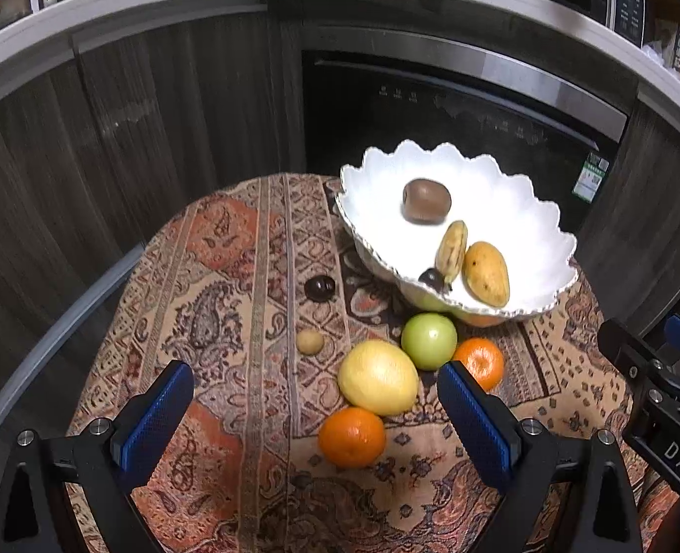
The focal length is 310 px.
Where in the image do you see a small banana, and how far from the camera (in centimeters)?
(451,252), 30.1 centimeters

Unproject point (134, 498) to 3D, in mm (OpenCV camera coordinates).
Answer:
(-156, 176, 150)

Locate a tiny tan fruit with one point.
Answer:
[309, 340]

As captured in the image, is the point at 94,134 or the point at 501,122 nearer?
the point at 94,134

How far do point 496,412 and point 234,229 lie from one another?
35.3 cm

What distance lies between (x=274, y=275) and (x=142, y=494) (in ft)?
0.822

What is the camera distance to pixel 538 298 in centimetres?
26.3

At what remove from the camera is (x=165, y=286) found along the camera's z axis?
29.7cm

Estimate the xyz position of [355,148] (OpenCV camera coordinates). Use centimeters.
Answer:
(3.4, -26.0, 58.1)

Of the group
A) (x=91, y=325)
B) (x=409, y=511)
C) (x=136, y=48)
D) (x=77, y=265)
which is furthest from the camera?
(x=91, y=325)

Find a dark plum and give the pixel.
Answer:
(432, 278)

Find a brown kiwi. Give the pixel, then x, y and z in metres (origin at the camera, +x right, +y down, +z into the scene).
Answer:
(425, 201), at (0.102, -0.088, 0.342)

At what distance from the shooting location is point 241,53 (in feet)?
1.338

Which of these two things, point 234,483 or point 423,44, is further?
point 423,44

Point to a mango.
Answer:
(486, 274)

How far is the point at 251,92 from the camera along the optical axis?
18.73 inches

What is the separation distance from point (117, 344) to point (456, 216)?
0.431 m

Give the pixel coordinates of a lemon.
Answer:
(377, 377)

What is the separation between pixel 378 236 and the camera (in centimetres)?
34.1

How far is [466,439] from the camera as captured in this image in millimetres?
84

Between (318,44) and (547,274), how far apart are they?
52.8 cm

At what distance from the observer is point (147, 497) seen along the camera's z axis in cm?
15.3

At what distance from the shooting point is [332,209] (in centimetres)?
39.4
